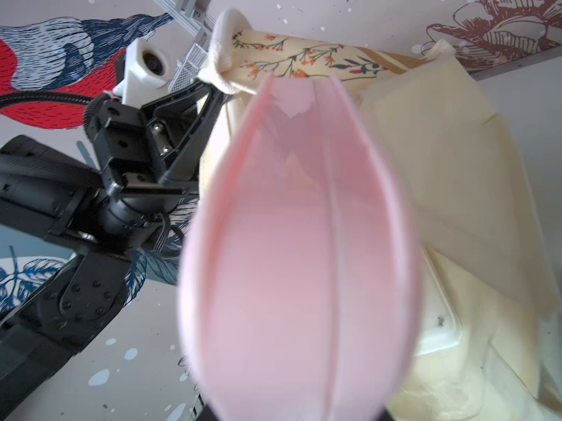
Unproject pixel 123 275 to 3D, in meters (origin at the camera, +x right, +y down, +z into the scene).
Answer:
(-0.147, 0.057, 0.231)

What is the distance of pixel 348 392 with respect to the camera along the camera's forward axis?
65 mm

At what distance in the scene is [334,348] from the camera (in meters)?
0.065

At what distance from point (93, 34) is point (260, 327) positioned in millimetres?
647

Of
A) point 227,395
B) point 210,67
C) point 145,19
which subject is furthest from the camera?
point 145,19

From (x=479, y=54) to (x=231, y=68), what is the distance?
0.465 meters

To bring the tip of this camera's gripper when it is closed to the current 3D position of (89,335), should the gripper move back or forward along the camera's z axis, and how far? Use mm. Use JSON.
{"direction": "forward", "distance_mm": 127}

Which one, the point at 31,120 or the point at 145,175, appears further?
the point at 31,120

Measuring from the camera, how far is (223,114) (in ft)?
0.561

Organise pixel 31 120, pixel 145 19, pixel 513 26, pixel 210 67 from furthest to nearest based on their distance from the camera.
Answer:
1. pixel 145 19
2. pixel 31 120
3. pixel 513 26
4. pixel 210 67

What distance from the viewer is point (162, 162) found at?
0.633 ft

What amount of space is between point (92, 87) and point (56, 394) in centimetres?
56.0

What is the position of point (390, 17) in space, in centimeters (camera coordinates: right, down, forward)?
(19.3, -31.8, 40.1)

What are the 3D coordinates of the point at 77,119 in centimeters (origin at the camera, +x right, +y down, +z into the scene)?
(-39.0, -16.5, 47.6)

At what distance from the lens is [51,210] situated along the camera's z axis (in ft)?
0.683

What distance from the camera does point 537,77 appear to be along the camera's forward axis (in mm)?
312

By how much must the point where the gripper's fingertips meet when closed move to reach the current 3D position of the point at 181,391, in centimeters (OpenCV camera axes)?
(-25.2, 37.3, 51.5)

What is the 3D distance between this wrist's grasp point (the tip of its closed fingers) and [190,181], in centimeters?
15.9

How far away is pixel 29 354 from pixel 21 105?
0.446 metres

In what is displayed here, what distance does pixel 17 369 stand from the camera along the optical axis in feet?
0.650

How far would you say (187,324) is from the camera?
6.8 cm

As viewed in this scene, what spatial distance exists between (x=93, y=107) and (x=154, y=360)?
0.562m

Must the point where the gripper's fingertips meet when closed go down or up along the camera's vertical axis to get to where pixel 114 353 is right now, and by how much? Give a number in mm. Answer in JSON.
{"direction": "down", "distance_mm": 235}

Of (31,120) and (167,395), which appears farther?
(167,395)

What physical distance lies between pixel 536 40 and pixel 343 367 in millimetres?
536

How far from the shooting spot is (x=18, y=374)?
199 millimetres

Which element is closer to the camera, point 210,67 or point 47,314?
point 210,67
